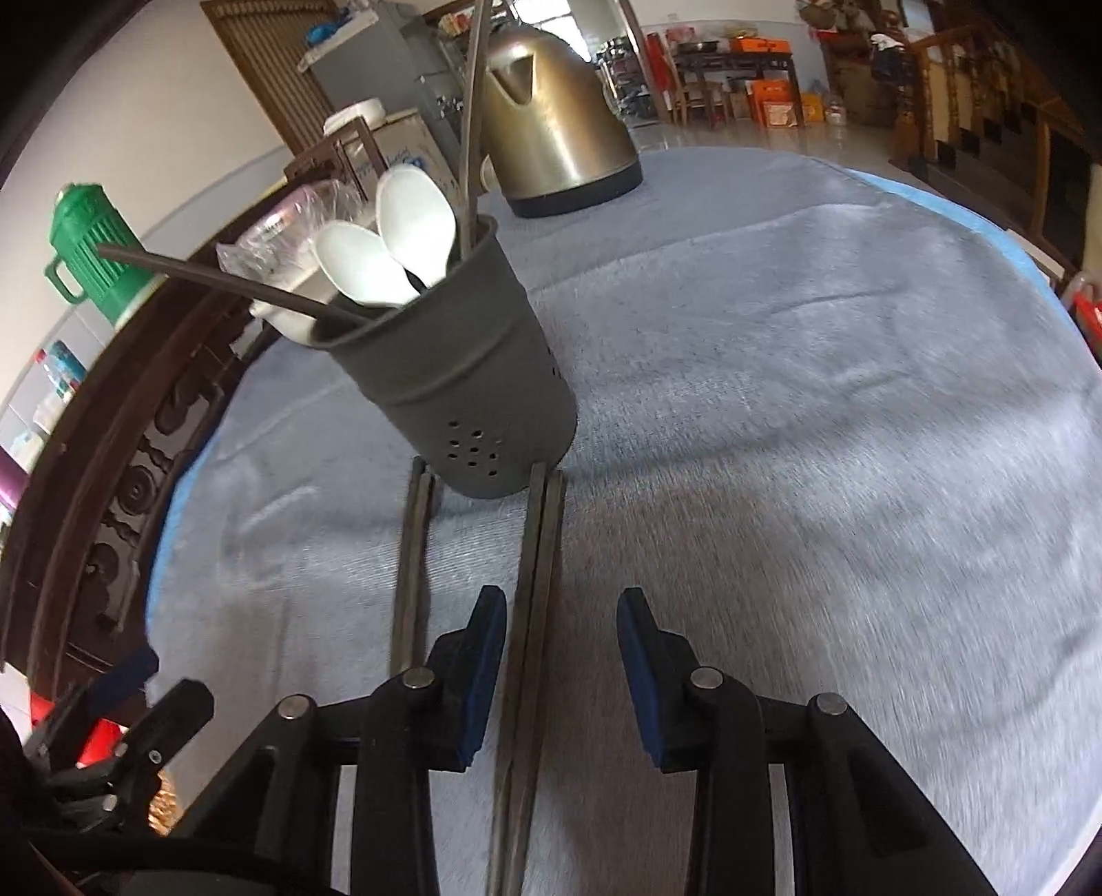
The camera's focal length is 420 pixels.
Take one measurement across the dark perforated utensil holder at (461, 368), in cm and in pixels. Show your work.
Physical size ≈ 6.5 cm
Opposite edges: (392, 423), (540, 327)
Size in pixels = sqrt((540 - 392)^2 + (423 - 327)^2) = 176 px
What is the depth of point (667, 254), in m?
0.25
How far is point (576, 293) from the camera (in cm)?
25.3
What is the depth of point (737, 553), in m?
0.14
